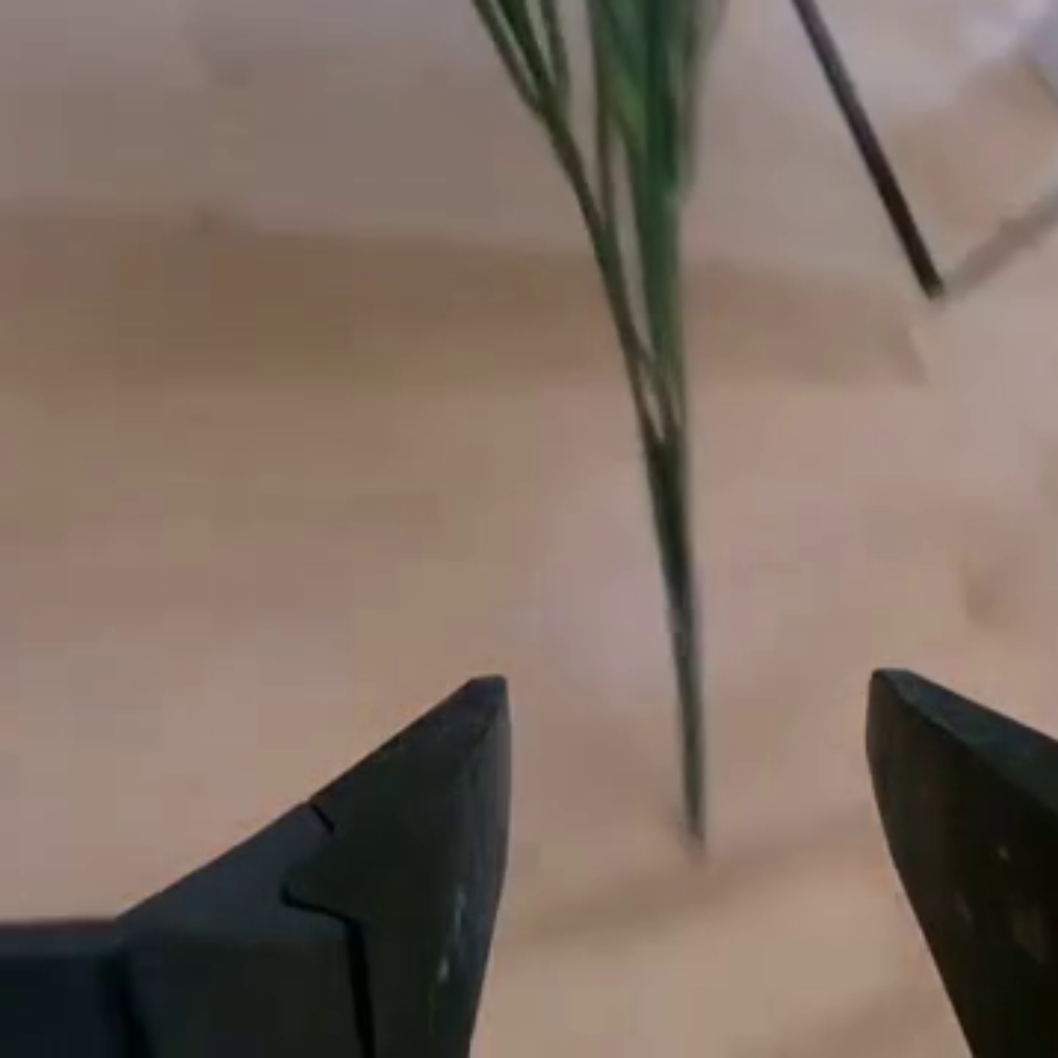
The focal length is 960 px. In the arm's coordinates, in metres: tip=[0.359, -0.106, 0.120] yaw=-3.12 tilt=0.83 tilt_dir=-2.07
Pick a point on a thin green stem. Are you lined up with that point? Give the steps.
Thin green stem: at (663, 512)
Going straight down, the gripper lands at: (357, 795)
Offset right in the image ≈ 0.089 m
Offset up in the image ≈ 0.088 m
Image right, in the arm's axes = (cos(yaw), sin(yaw)) = (cos(-3.12), sin(-3.12)) = (-1.000, -0.022)
Image up, in the arm's axes = (-sin(yaw), cos(yaw)) = (0.022, -1.000)
Move = offset right × image right + offset up × image up = 0.089 × (-1.000, -0.022) + 0.088 × (0.022, -1.000) = (-0.087, -0.090) m
Target = tip + move = (0.359, -0.106) + (-0.087, -0.090) = (0.272, -0.196) m
Length of the move = √((-0.087)² + (-0.090)²) = 0.125 m
Lined up (within 0.02 m)? 0.125 ≥ 0.02, so no
